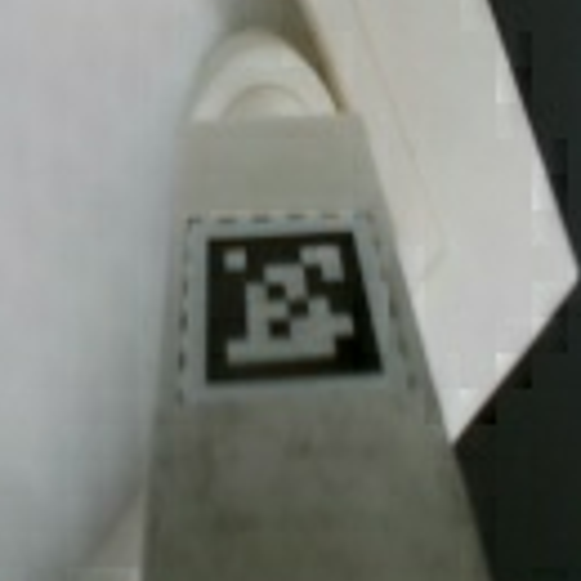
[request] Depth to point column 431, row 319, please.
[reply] Point column 431, row 319 has a depth from the camera of 14.2 centimeters.
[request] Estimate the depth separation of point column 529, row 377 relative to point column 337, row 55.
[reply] Along the optical axis, point column 529, row 377 lies beyond point column 337, row 55 by 4.8 centimeters.
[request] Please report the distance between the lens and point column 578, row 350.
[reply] The distance from the camera to point column 578, row 350 is 18.0 centimeters.
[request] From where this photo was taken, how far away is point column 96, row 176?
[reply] The range from the camera to point column 96, row 176 is 15.3 centimeters.
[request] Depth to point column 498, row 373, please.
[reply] Seen from the camera, point column 498, row 373 lies at a depth of 14.6 centimeters.
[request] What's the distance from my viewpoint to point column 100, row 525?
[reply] Point column 100, row 525 lies at roughly 16.6 centimeters from the camera.
